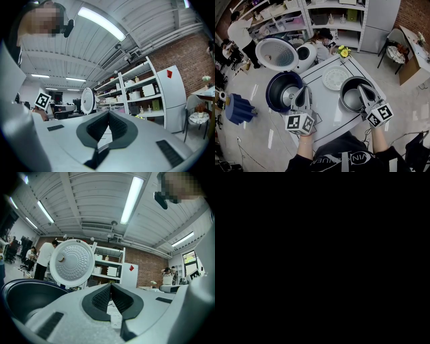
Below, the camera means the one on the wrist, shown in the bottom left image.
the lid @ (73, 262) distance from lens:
0.24 m.
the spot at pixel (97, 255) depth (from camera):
1.51 m.
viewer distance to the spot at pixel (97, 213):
1.40 m.
